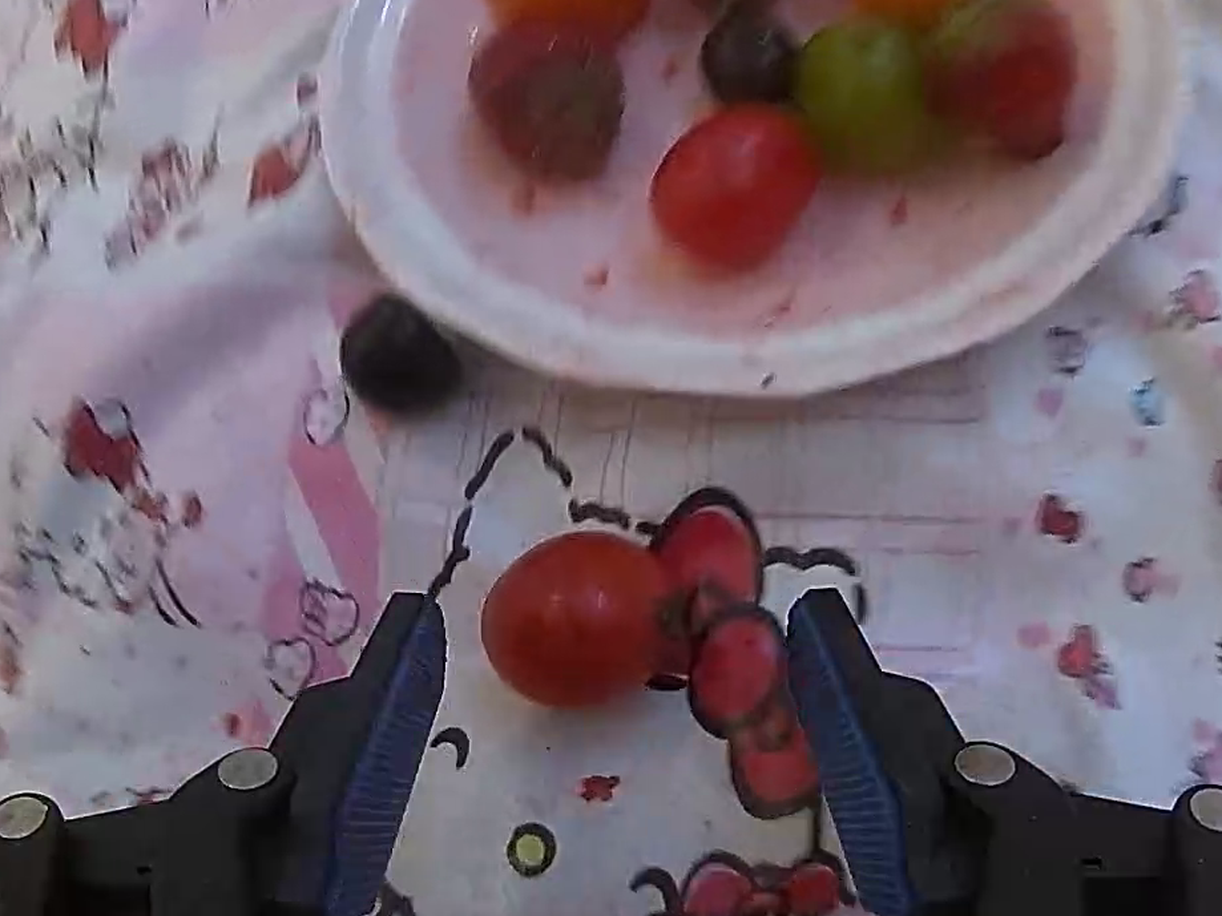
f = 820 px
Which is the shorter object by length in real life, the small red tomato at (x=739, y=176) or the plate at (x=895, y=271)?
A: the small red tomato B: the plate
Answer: A
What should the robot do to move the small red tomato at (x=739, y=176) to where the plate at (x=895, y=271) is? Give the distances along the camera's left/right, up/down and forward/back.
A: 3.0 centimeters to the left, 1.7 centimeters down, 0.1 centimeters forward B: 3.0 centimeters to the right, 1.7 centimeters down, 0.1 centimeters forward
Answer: B
